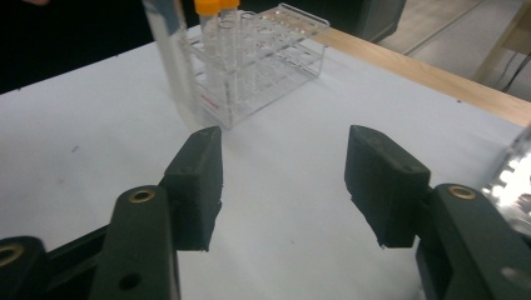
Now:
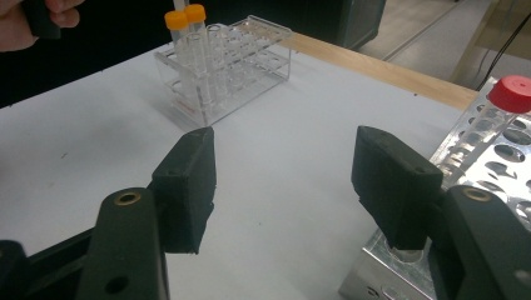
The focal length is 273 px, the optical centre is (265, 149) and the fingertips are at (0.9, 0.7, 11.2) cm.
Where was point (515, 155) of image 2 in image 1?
out of view
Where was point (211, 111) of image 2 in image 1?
[236, 109]
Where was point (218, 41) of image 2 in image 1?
[250, 31]
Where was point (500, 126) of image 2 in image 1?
out of view
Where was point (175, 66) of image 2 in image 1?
[201, 57]
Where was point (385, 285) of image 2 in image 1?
out of view
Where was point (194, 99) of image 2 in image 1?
[220, 94]
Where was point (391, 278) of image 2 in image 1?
out of view
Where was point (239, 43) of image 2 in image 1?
[271, 34]
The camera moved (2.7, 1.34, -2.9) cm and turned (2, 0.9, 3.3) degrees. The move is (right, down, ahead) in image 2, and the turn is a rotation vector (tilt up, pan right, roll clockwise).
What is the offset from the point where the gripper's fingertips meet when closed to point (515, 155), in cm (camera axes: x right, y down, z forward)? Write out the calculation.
Match in image 1: out of view, so can't triangulate
Depth ≈ 19.1 cm
Right of the camera ≈ 17.7 cm
Down from the camera ≈ 0.4 cm
From the fingertips = (right, down, depth) − fingertips = (17.7, 0.4, 19.1) − (0.9, 0.7, 11.2) = (16.8, -0.3, 7.9) cm
Between the fingers? no
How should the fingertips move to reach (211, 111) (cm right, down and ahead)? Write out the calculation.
Match in image 1: (236, 109)
Lens distortion: small
Without the rotation = (236, 109) rotated by (-2, -0.9, -3.3) degrees = (230, 120)
Parallax in x = 230 − 211 = 19 px
Pixels from centre = 230 − 265 = -35 px
Depth = (focal length × move right − pixels from centre × move ahead) ÷ parallax = (273 × 2.7 − (-35) × (-2.9)) ÷ 19 = (737.1 − 101.5) ÷ 19 = 635.6 ÷ 19 = 33.5 cm
Right of the camera = (x − centre x) × depth ÷ focal length = (211 − 265) × 33.5 ÷ 273 = -6.6 cm
Down from the camera = (y − centre y) × depth ÷ focal length = (111 − 149) × 33.5 ÷ 273 = -4.7 cm
From the fingertips = (right, down, depth) − fingertips = (-6.6, -4.7, 33.5) − (0.9, 0.7, 11.2) = (-7.5, -5.4, 22.3) cm
Between the fingers? no
